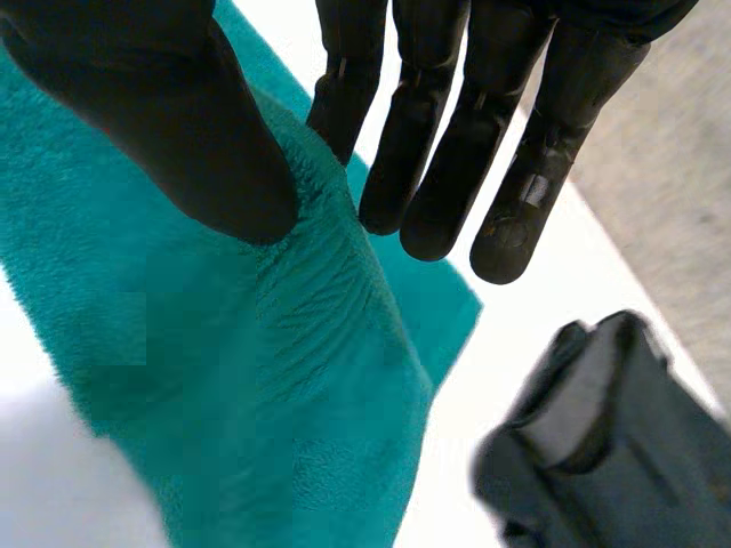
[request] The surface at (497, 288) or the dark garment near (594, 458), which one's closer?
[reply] The dark garment near (594, 458).
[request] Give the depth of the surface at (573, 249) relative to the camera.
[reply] 52.3 cm.
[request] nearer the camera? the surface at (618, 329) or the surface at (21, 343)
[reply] The surface at (21, 343).
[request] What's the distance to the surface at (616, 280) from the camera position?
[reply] 55.9 cm.
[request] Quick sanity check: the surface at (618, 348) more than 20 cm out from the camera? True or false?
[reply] True.
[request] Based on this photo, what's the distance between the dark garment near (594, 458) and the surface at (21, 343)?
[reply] 30.3 cm.
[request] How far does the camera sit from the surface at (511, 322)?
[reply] 37.2 cm.
